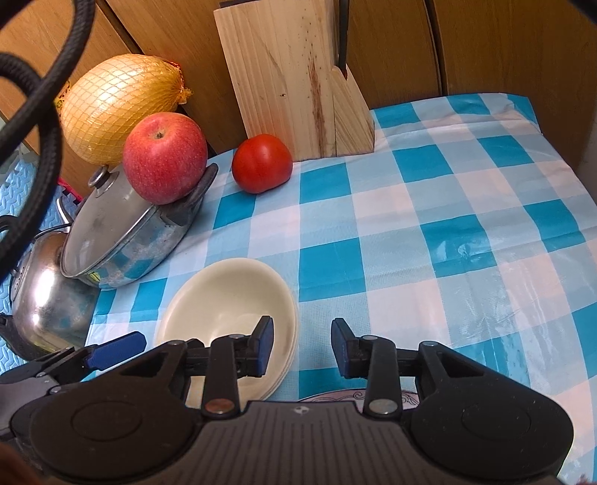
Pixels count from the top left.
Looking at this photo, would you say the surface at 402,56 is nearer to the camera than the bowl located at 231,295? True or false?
false
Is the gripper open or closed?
It is open
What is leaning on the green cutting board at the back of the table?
The cutting board at the back is light brown wood, not green.
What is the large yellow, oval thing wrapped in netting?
A melon
